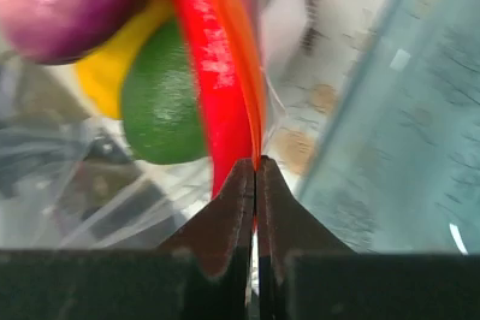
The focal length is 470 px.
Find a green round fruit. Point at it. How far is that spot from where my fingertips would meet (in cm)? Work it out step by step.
Where the fingertips would meet: at (257, 169), depth ≈ 14.9 cm
Green round fruit: at (158, 104), depth ≈ 21.3 cm
Forward = object depth - fingertip depth = 21.3 - 14.9 = 6.4 cm
Right of the fingertips ≈ -4.5 cm
Down from the fingertips ≈ -2.1 cm
Straight-line distance = sqrt(forward^2 + right^2 + down^2) = sqrt(6.4^2 + (-4.5)^2 + (-2.1)^2) = 8.1 cm
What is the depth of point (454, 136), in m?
0.224
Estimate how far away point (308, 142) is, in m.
0.282
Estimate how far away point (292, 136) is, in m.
0.288
